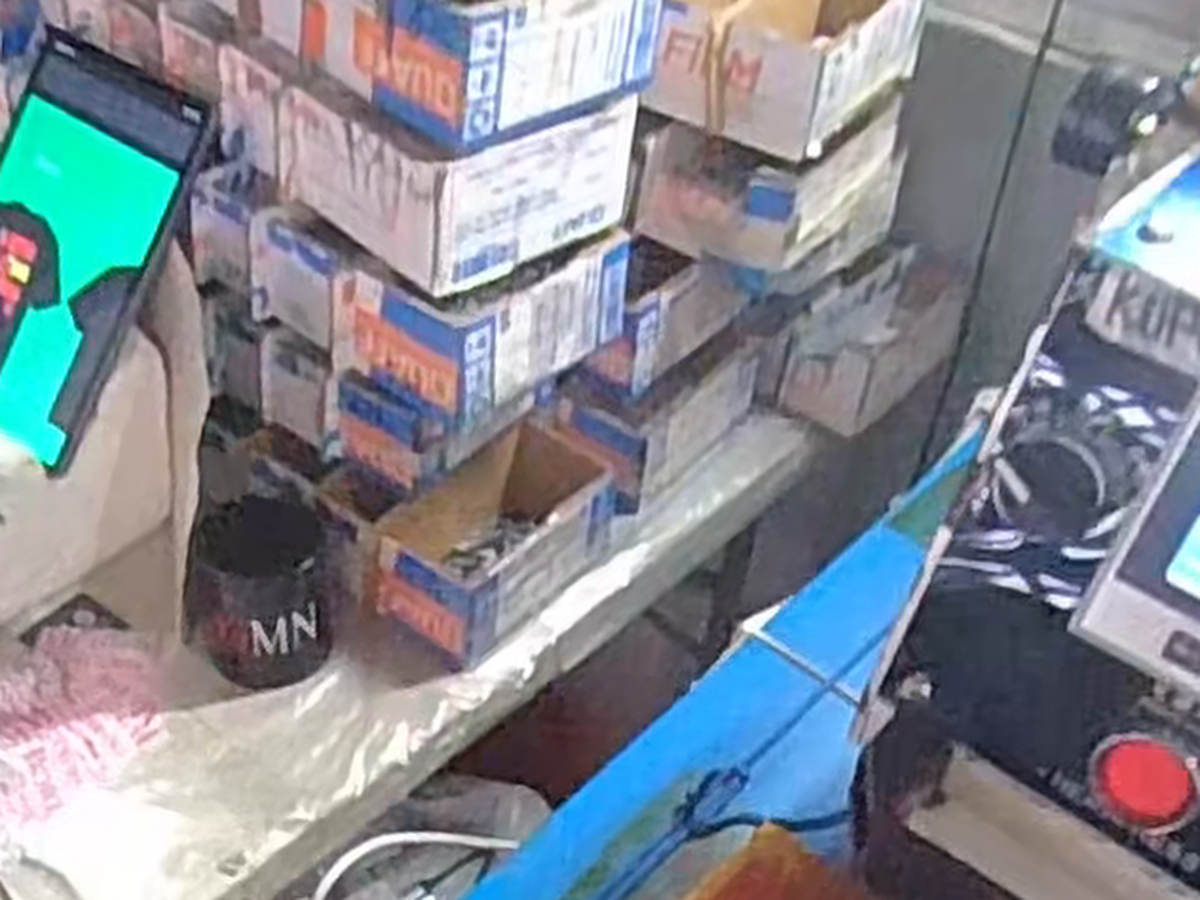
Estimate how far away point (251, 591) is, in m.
0.872
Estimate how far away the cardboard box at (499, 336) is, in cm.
87.1
